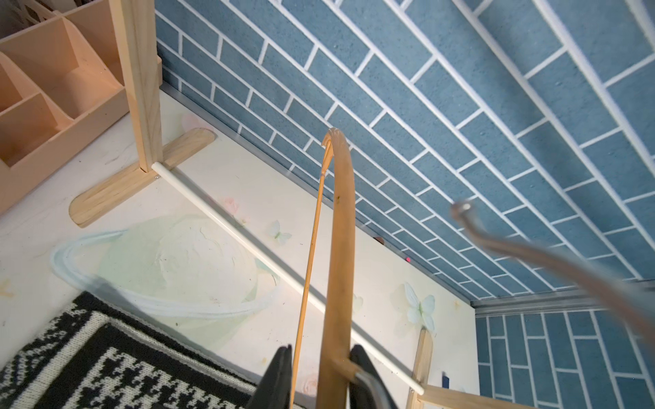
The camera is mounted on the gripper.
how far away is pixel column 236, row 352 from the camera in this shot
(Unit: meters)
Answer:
Approximately 0.321 meters.
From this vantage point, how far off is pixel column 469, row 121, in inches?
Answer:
Its depth is about 12.0 inches.
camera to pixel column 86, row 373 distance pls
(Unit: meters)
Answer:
It's about 0.233 meters away.
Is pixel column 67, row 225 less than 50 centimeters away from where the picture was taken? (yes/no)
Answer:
Yes.
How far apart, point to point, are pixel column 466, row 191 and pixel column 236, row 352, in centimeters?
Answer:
Approximately 43.7 centimeters.
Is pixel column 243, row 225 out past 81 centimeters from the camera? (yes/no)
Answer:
No.
